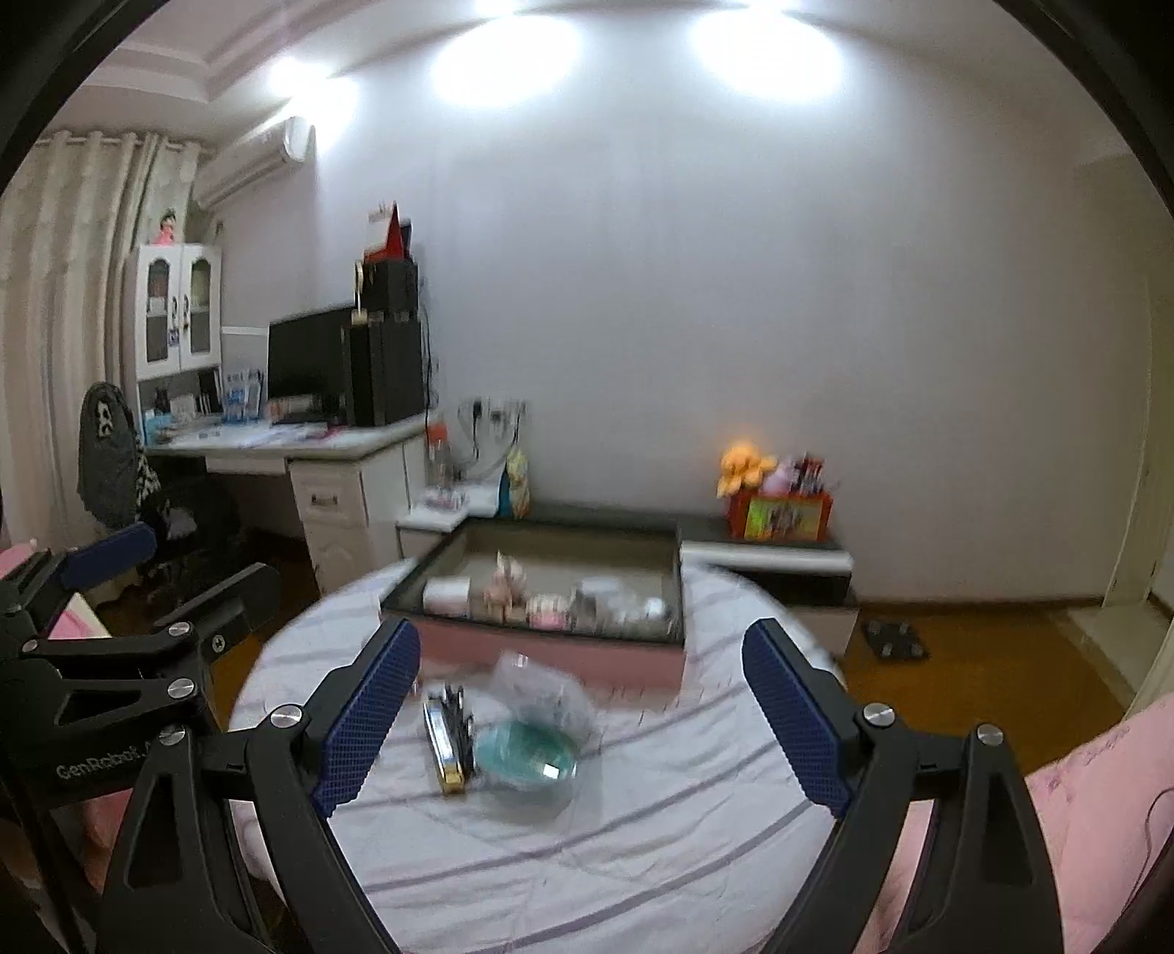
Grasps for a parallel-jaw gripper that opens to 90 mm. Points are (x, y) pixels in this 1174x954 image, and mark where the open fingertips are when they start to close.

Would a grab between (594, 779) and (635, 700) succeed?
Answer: No

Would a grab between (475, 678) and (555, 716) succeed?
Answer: No

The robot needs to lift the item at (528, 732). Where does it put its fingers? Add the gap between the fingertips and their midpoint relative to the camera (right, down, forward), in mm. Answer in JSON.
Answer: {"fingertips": [[488, 688], [601, 715]], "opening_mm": 81, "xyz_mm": [-23, 132, 280]}

